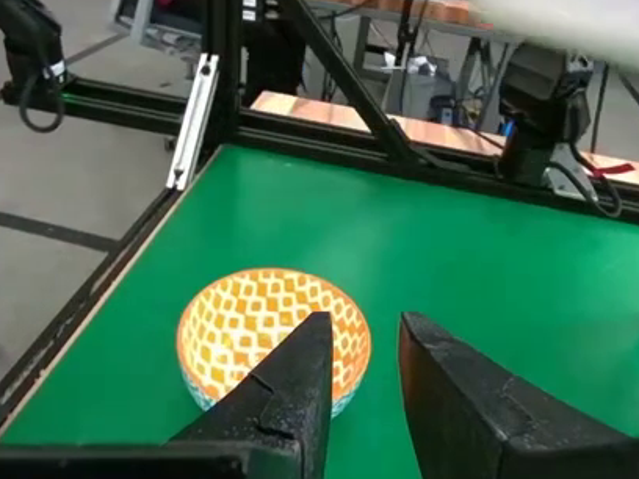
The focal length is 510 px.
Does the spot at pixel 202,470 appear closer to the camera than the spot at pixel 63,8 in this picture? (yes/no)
yes
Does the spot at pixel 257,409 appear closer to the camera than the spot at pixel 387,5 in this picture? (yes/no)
yes
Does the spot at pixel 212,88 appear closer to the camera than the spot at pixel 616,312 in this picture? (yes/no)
no
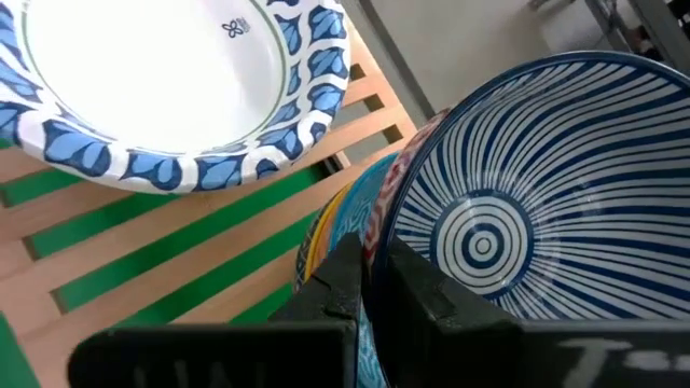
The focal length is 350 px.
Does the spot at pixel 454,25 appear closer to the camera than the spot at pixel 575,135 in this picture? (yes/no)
no
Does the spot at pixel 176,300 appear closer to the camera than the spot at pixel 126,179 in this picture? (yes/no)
no
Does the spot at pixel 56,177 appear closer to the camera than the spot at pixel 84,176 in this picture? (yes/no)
no
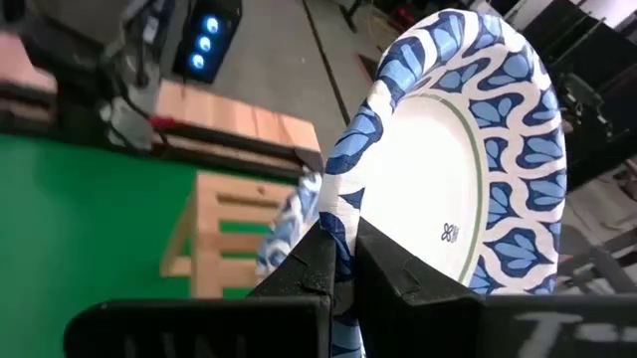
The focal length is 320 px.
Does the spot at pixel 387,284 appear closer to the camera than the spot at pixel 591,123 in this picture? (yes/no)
yes
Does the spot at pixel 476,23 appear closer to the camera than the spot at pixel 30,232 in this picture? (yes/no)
yes
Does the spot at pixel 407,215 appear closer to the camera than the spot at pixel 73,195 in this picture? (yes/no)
yes
